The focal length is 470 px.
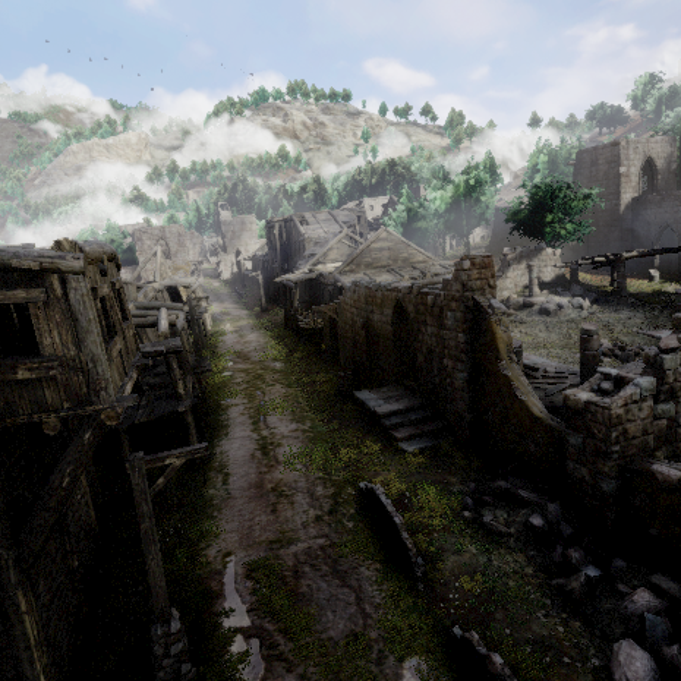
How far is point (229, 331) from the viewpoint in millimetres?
44459

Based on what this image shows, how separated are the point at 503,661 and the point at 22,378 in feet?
32.2

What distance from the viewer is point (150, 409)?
17.0 metres

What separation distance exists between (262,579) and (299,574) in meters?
0.91

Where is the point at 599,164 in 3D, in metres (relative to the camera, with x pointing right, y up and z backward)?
(20.97, 14.46, -39.31)

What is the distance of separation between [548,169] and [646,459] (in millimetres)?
59294

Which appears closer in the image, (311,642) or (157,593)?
(157,593)

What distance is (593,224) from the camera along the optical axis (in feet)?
134

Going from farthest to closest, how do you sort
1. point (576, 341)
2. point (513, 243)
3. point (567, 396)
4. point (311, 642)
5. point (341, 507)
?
point (513, 243), point (576, 341), point (341, 507), point (567, 396), point (311, 642)

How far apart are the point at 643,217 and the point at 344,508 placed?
36404mm

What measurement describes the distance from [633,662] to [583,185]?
3999 centimetres

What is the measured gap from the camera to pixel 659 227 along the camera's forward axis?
3703cm

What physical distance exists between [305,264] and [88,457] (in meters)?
38.6

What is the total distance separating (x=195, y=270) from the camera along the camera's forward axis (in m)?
60.7

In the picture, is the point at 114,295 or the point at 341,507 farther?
the point at 341,507

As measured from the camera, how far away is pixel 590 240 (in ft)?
136

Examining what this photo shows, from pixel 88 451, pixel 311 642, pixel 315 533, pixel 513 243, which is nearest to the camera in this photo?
pixel 88 451

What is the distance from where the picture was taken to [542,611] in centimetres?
1101

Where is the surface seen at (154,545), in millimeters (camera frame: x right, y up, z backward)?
(-3714, -4032, -9226)

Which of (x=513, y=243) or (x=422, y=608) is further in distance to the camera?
(x=513, y=243)

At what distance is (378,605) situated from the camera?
11.0 metres

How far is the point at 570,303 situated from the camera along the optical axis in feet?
100

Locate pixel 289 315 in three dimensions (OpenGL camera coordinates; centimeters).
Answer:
(-472, 229, -4126)
